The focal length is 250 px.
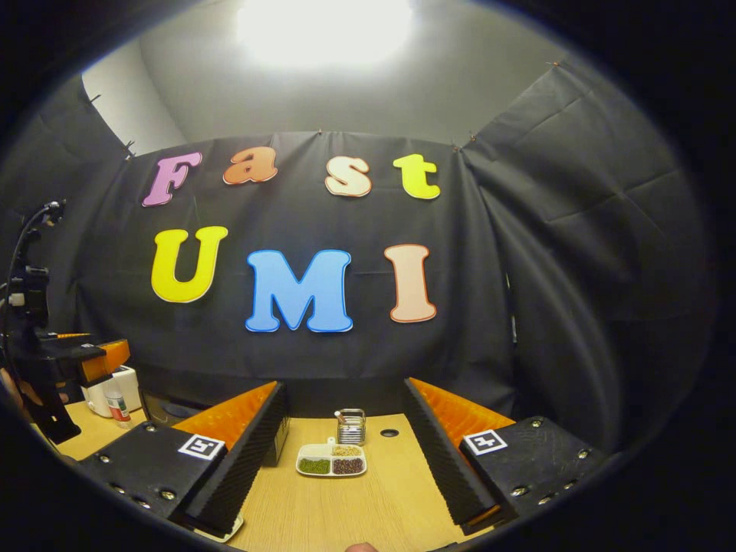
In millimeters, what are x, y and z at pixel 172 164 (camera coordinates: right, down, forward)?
(-962, -667, 823)

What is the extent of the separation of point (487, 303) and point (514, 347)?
0.770ft

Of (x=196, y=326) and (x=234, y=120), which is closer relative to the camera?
(x=196, y=326)

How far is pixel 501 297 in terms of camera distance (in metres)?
0.837

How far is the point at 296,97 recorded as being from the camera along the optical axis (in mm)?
1649

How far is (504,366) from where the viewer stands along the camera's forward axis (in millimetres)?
773

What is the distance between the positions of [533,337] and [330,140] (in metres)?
1.298

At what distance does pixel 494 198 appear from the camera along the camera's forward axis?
919mm

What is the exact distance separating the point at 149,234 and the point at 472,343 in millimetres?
1372

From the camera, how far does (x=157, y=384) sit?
22.37 inches

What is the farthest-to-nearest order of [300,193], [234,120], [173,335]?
[234,120] > [300,193] > [173,335]

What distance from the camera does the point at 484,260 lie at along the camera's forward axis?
880 mm

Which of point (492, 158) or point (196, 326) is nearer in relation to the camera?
point (196, 326)

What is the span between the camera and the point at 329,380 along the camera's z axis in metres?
0.718

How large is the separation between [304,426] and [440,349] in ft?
1.762

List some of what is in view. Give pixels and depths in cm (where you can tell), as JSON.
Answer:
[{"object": "white appliance", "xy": [130, 388]}, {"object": "small metal wire holder", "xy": [350, 426]}, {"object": "white divided dish", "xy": [331, 461], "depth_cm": 39.8}]

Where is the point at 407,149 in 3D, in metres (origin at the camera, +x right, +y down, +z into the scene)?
(0.219, -0.721, 1.084)

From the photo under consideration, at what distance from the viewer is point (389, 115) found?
6.191 ft
